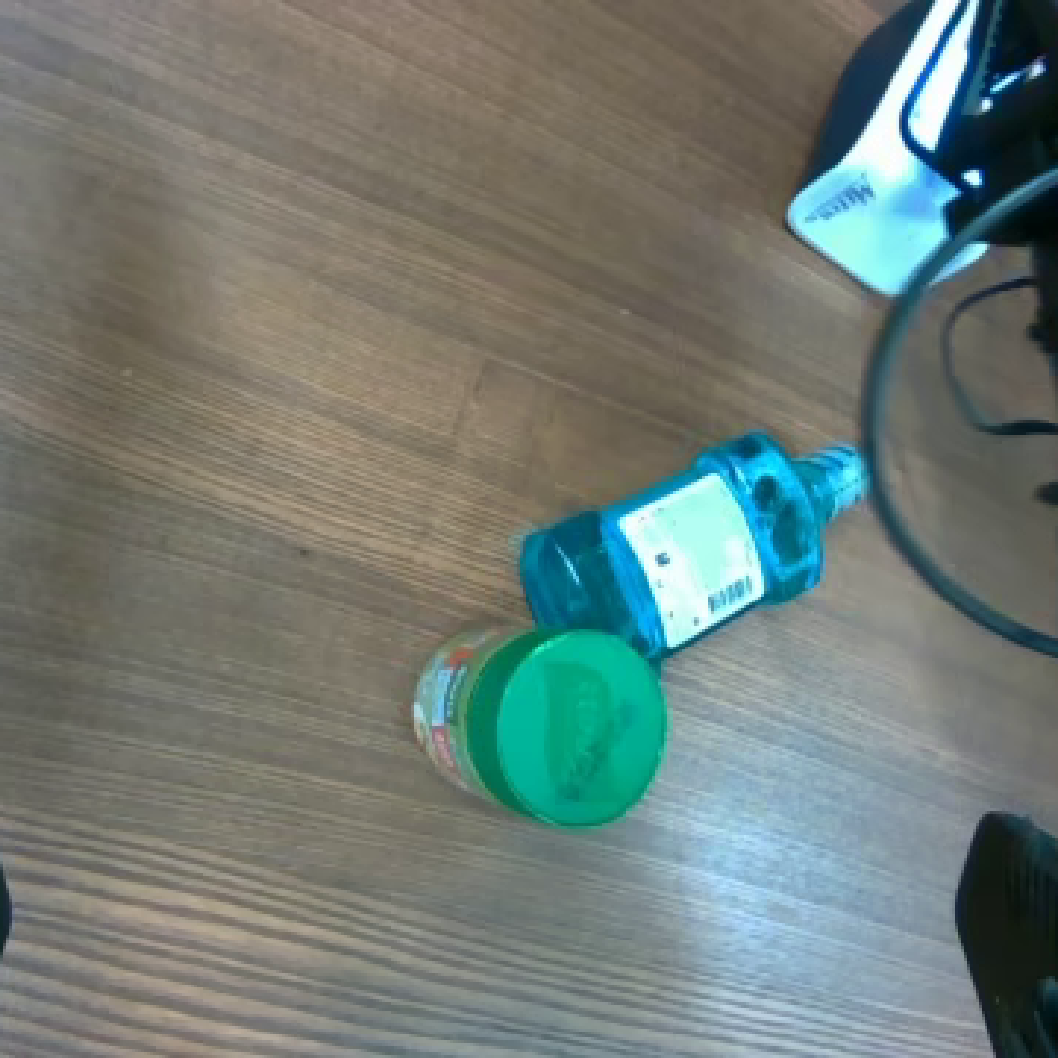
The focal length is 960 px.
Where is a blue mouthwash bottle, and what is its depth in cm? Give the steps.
Pixel: (650, 568)
Edges: (670, 480), (734, 616)
Size in the image = √((734 - 670)² + (616 - 480)²) = 150 px
Real size ≈ 6.5 cm
Depth = focal length · real size / size in the image = 960 · 6.5 / 150 = 41.6 cm
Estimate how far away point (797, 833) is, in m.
0.449
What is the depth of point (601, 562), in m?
0.384
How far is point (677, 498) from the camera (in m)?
0.400
